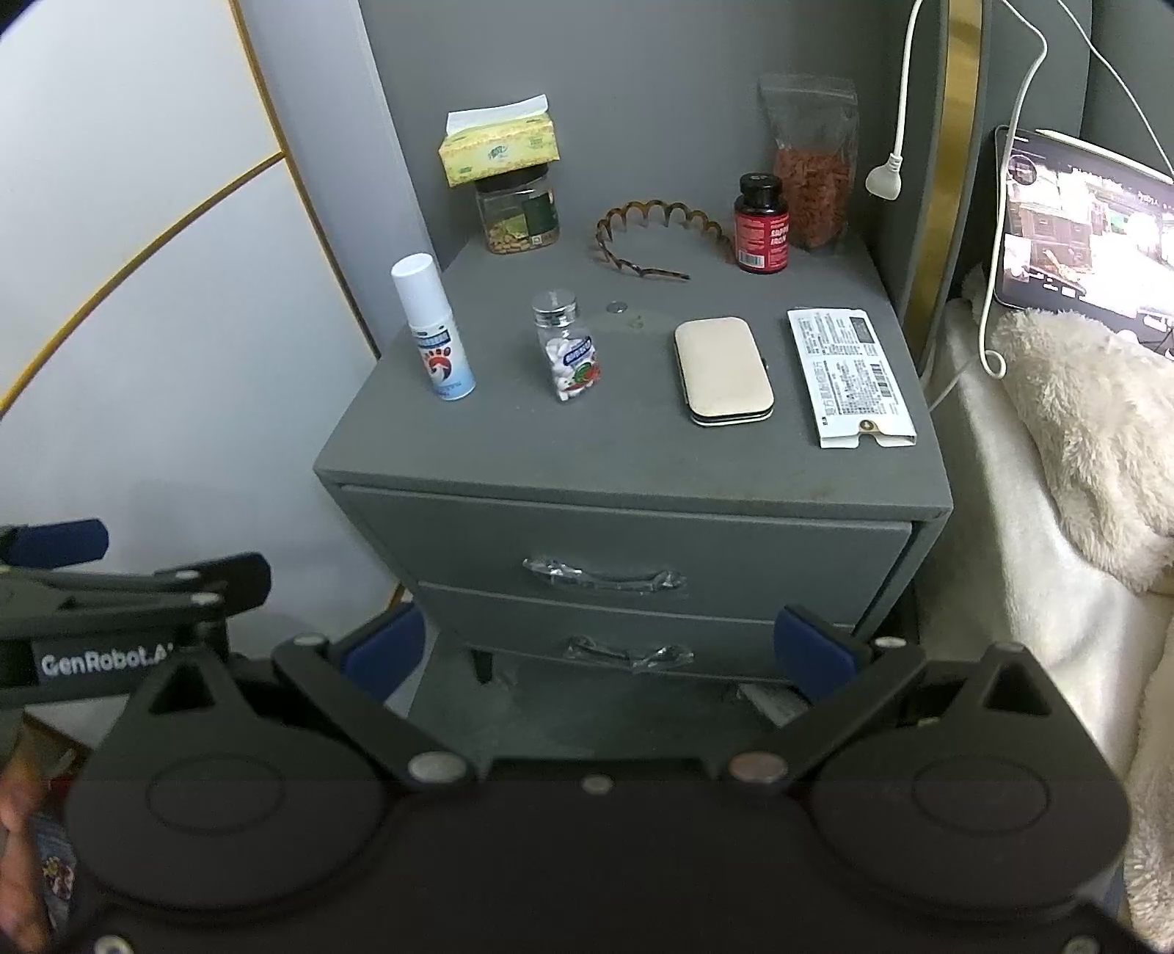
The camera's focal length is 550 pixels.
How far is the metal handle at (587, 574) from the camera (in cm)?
45.3
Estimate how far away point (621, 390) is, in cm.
42.7
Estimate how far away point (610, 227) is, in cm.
58.4
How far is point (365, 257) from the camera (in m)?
0.621
